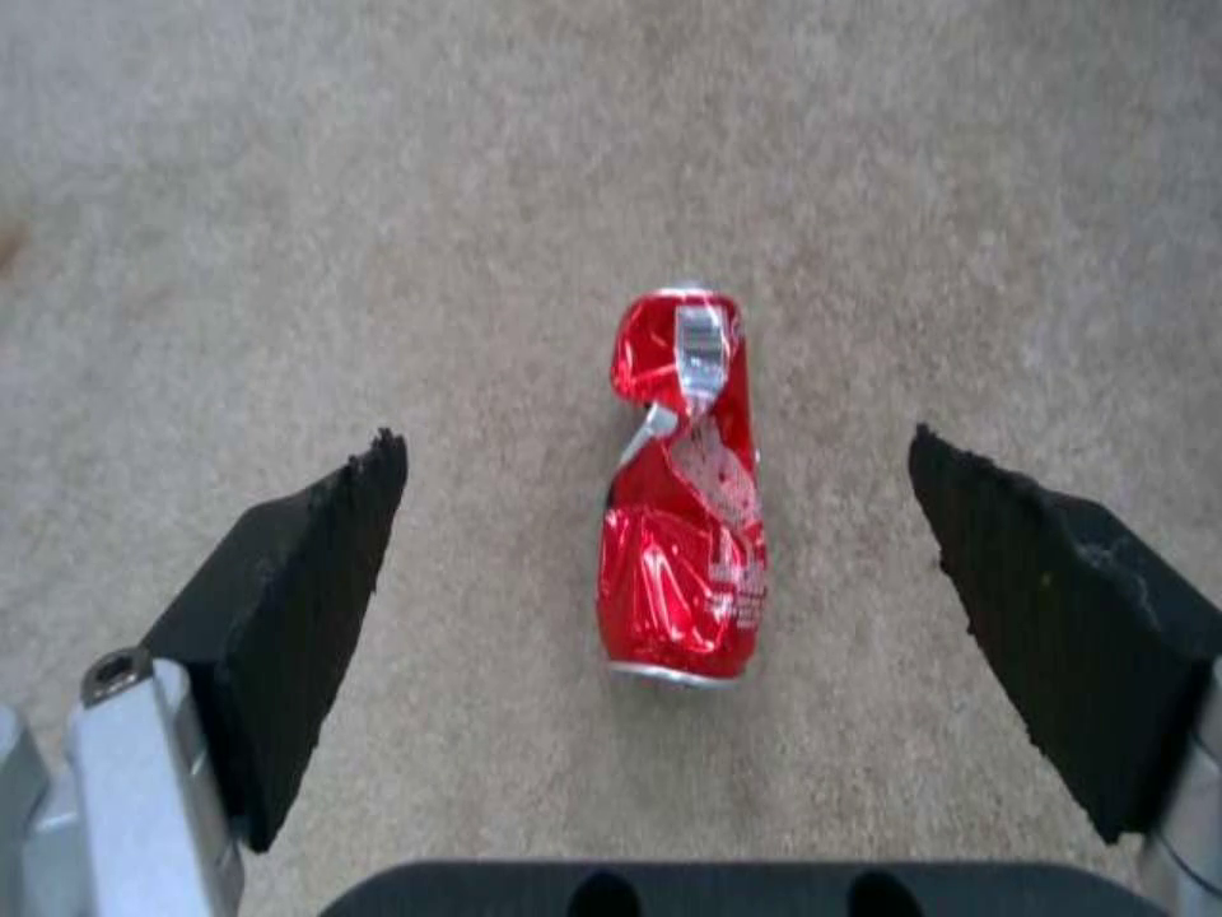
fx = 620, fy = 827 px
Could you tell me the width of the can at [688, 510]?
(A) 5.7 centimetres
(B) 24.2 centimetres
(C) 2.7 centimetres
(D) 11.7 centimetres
(A) 5.7 centimetres
